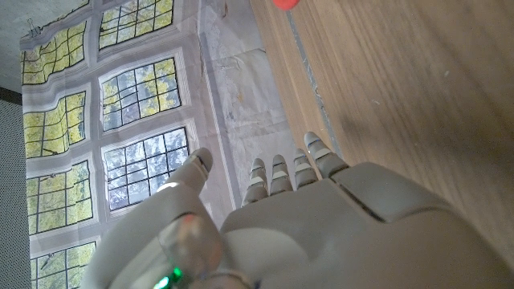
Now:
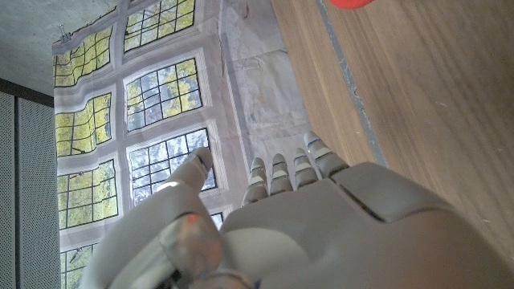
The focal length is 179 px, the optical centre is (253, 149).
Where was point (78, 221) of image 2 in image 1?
[50, 226]
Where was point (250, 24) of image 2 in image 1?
[228, 23]
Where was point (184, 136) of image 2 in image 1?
[162, 135]
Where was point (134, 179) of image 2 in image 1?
[109, 180]
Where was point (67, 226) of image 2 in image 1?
[37, 231]
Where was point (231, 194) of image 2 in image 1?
[210, 193]
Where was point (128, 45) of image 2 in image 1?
[103, 42]
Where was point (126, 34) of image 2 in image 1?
[101, 30]
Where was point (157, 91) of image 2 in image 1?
[134, 90]
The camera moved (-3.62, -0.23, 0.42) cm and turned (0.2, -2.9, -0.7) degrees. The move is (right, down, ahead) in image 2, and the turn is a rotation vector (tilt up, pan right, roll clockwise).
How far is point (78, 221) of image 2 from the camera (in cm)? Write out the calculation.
Match in image 1: (50, 226)
Lens distortion: small, but non-square pixels can throw off triangulation
Estimated depth ≈ 58.5 cm
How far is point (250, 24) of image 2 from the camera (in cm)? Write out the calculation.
Match in image 1: (228, 23)
Lens distortion: small, but non-square pixels can throw off triangulation
Estimated depth ≈ 58.3 cm
